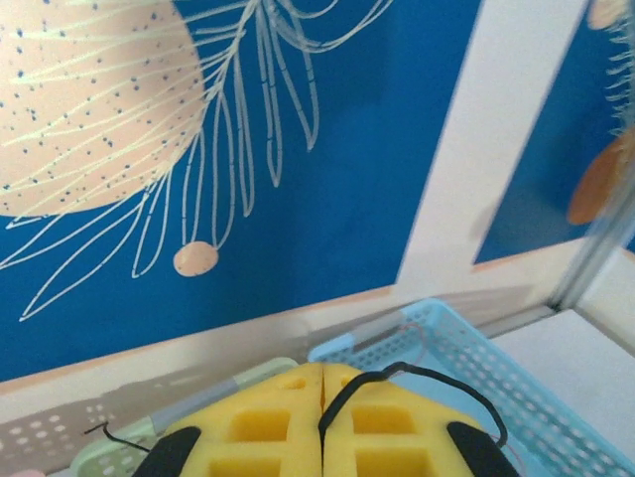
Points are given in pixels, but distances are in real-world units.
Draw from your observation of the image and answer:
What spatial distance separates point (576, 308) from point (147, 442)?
0.693 metres

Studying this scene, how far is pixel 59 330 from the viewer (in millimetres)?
301

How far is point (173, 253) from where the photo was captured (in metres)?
0.308

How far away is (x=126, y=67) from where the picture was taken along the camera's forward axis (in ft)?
0.733

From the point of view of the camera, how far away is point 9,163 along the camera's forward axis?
22.5cm

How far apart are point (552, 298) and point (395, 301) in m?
0.386

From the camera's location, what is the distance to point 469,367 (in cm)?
48.6

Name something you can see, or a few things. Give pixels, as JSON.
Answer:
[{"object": "black cable", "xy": [437, 378]}]

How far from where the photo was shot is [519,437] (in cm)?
44.4

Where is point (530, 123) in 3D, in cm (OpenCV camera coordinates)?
(22.3, -12.0, 40.7)

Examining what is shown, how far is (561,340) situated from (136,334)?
1.963 feet

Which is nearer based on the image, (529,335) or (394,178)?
(394,178)

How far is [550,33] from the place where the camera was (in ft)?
1.146

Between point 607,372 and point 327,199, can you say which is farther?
point 607,372

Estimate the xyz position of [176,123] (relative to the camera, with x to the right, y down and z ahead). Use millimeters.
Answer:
(-93, -74, 254)

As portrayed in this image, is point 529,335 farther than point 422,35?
Yes

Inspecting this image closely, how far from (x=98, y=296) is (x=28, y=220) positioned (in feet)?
0.260

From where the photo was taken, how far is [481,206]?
45.3 cm
